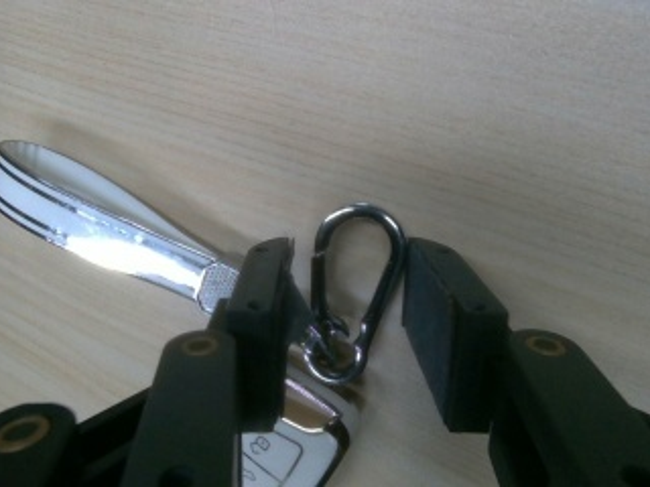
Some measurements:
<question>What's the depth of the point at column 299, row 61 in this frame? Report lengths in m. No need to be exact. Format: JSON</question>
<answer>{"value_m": 0.11}</answer>
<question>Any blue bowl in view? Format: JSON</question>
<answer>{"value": false}</answer>
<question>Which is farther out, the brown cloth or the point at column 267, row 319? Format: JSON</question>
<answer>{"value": null}</answer>
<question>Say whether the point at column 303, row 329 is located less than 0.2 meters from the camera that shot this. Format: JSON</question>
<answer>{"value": true}</answer>
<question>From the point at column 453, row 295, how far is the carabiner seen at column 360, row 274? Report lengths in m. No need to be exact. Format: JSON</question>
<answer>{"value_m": 0.04}</answer>
